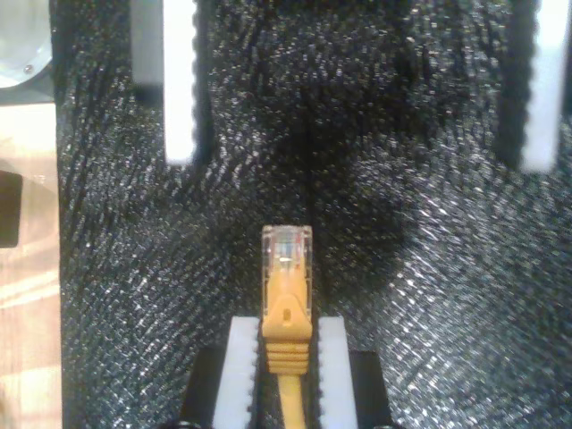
Find the depth of the point at (416,209). (Unit: inches)
15.4 inches.
Estimate how far from the lens the plug seen at (286,250) is. (Unit: inches)
5.0 inches.
Depth estimate for the point at (501,265), please. (Unit: inches)
15.0 inches.
Work out how far the point at (20,320) is from the camera's viewpoint. (Unit: inches)
20.9 inches.
